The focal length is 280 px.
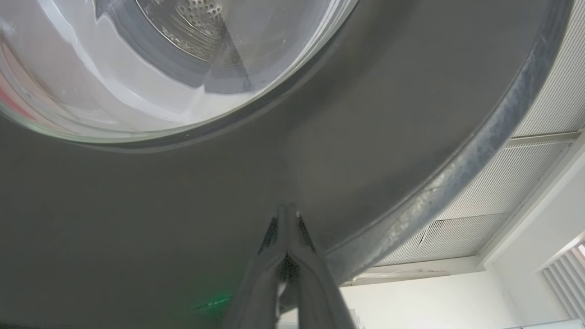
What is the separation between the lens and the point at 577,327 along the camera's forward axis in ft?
3.774

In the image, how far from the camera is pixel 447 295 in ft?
7.426

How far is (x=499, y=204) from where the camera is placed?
205.0 cm

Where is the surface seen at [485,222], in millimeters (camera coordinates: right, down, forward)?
(1541, 464, 2190)

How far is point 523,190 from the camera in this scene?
194.6 centimetres

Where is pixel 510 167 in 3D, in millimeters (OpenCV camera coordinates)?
(1430, 23, 1792)

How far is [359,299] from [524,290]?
1.257m

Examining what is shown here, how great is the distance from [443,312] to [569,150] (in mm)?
1460

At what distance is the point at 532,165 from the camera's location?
1785mm

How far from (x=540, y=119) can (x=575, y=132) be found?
30.6 cm

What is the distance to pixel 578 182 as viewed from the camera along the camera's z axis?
5.501 feet

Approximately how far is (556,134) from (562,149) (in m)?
0.174

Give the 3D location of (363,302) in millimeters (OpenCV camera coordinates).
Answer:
(602, 1171, 2313)

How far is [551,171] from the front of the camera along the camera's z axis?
180.6cm

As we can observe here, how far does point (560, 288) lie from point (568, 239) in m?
0.367

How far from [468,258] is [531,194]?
858 millimetres

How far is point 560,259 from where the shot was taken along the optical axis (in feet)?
5.983

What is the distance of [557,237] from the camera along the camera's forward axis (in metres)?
1.821
